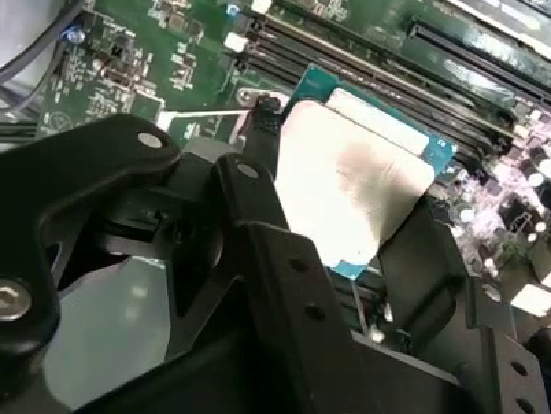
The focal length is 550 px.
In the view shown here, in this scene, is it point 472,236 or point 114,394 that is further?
point 472,236

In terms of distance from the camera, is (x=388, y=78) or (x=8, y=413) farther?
(x=388, y=78)

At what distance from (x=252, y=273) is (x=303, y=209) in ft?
0.221

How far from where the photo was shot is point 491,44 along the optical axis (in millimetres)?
259

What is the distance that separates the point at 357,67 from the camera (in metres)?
0.269

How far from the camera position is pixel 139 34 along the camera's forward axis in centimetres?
27.1

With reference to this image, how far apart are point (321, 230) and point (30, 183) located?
8.6 centimetres

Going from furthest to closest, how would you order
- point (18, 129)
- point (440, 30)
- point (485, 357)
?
point (18, 129) > point (440, 30) > point (485, 357)

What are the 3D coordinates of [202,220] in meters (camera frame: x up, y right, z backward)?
(-0.003, -0.014, -0.106)

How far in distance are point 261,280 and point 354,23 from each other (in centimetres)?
20.8

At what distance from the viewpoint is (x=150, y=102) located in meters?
0.290

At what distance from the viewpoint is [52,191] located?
0.082m

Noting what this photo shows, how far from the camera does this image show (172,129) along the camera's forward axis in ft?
0.976

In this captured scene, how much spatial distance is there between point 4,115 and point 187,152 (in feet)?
0.803

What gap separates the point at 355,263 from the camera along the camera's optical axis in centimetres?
15.9

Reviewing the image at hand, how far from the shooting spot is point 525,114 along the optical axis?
275 millimetres

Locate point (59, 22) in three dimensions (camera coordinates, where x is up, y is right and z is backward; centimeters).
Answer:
(8.1, -9.4, -24.3)

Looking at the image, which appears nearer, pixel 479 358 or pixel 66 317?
pixel 479 358

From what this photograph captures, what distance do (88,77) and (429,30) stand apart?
172 mm

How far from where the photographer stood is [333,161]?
0.143 m

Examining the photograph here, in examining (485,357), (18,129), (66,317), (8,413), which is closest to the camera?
(8,413)

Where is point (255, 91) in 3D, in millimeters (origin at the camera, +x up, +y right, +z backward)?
(59, -10, -281)

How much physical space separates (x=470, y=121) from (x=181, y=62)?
5.93 inches
